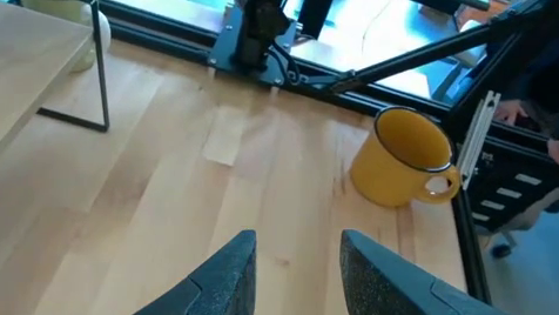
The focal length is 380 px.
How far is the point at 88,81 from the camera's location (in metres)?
0.546

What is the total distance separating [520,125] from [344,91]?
95.1 cm

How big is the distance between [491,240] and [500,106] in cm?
72.0

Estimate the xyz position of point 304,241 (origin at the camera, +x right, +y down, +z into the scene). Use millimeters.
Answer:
(31, 104, 469)

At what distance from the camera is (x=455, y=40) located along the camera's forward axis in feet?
1.846

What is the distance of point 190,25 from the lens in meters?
0.672

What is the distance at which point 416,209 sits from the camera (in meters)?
0.557

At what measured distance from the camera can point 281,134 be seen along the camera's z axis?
582 millimetres

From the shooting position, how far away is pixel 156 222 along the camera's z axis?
431 millimetres

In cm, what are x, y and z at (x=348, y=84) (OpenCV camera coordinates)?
(11.1, -12.0, 63.7)

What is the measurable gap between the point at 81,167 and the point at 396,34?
7.873 ft

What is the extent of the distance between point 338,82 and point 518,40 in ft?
0.829

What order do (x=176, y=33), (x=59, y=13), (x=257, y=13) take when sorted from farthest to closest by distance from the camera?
1. (x=176, y=33)
2. (x=257, y=13)
3. (x=59, y=13)

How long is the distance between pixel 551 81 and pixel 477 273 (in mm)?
1041

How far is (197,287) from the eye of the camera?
0.068 m

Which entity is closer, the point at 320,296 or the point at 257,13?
the point at 320,296

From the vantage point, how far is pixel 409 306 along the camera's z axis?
0.066m

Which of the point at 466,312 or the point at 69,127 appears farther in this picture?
the point at 69,127

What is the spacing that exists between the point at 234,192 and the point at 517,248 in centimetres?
176.9

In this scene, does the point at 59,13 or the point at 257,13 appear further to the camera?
the point at 257,13

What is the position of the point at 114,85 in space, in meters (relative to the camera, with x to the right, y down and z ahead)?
(-0.245, -0.107, 0.556)

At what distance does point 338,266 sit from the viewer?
0.460 m

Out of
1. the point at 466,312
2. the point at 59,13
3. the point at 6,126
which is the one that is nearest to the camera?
the point at 466,312
